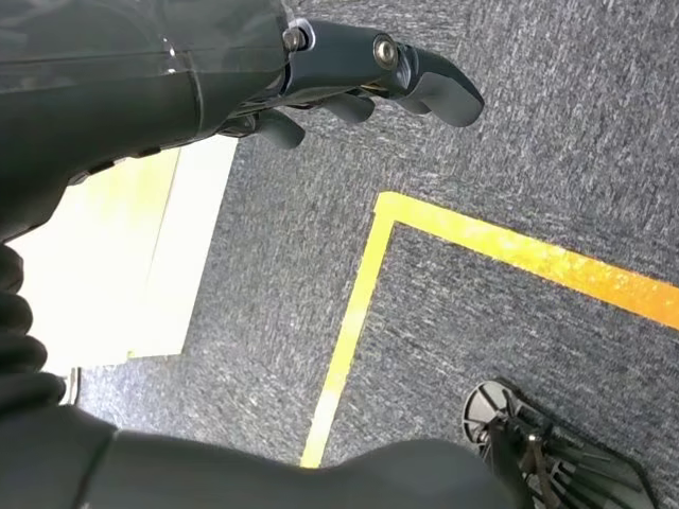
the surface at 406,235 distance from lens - 53.7 cm.
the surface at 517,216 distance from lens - 44.5 cm.
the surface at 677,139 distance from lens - 34.4 cm.
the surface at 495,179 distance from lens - 45.4 cm.
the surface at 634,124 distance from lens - 36.2 cm.
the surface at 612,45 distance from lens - 36.5 cm.
